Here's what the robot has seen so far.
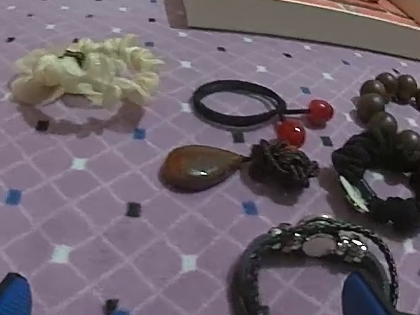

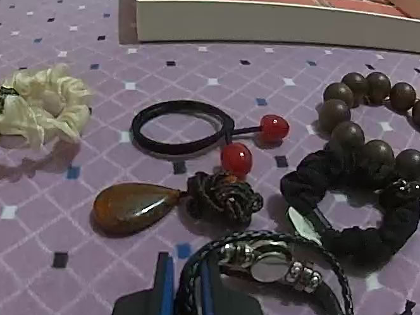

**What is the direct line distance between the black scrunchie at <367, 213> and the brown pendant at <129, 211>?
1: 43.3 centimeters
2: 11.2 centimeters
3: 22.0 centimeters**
2

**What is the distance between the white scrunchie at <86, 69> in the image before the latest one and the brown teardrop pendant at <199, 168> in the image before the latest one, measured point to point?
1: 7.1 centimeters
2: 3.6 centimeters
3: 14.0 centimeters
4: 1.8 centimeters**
1

